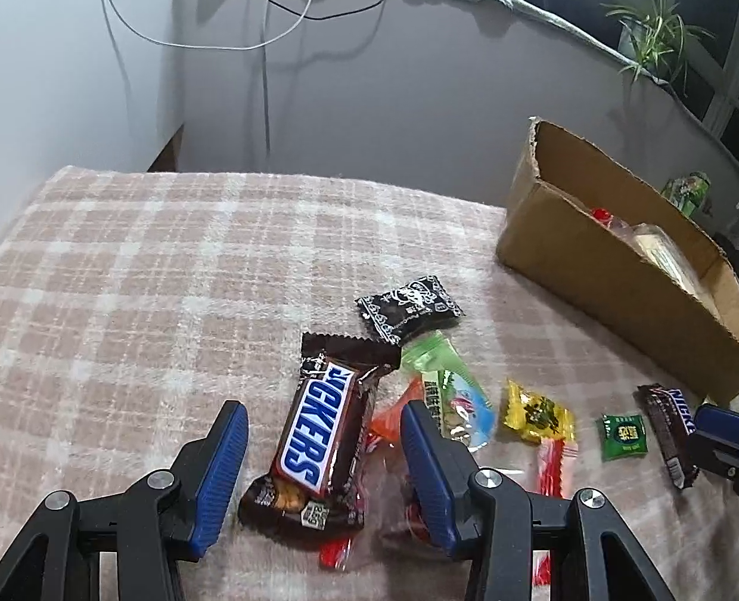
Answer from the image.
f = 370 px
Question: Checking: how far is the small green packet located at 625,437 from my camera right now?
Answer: 152 millimeters

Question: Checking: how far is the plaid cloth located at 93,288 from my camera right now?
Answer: 143 millimeters

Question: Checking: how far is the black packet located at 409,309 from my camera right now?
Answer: 167 millimeters

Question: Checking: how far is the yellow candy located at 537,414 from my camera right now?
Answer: 145 millimeters

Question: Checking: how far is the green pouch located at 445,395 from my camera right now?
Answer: 136 millimeters

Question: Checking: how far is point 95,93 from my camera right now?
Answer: 242 millimeters

